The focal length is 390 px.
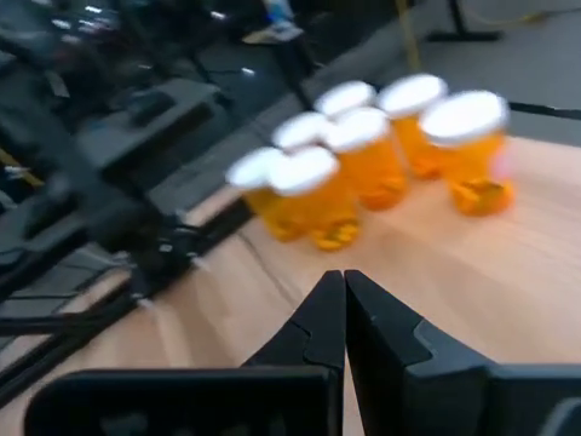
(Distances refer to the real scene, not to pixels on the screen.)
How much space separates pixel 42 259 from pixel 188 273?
485 mm

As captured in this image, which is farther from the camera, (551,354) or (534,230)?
(534,230)

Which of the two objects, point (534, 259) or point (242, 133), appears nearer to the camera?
point (534, 259)

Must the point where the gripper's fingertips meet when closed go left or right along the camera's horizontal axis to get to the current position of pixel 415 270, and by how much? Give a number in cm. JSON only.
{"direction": "right", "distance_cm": 6.1}

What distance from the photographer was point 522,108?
200.6 centimetres

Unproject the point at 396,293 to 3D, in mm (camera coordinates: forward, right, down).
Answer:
(231, 64, 45)

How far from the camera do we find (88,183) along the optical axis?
0.593 meters

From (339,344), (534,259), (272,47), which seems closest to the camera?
(339,344)

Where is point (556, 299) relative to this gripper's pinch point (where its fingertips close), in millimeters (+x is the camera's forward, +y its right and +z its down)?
(70, 110, 21)

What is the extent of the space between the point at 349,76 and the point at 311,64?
37.2 centimetres

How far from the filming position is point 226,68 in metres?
3.337

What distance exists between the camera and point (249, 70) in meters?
3.409

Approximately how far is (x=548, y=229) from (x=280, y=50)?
2.595 meters

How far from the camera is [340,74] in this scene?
3574mm

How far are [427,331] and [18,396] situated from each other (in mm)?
759

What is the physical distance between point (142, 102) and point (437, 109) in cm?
100.2

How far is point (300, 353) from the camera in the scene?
61mm

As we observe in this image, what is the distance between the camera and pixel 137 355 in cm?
56.1

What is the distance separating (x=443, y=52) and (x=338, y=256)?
3229 mm

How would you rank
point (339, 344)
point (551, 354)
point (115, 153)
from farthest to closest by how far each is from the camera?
point (115, 153), point (551, 354), point (339, 344)

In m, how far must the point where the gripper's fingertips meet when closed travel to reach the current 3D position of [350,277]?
0.012

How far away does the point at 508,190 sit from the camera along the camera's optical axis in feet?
0.780

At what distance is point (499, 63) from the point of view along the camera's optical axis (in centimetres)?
246.1

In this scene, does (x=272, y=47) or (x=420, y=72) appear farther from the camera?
(x=420, y=72)

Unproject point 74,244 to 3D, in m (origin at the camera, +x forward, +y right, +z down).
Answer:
(0.958, -0.515, 0.062)

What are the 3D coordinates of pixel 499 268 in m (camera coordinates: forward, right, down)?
(0.206, 0.113, 0.027)

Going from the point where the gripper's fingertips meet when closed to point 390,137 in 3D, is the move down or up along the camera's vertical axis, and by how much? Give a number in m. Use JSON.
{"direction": "up", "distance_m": 0.075}
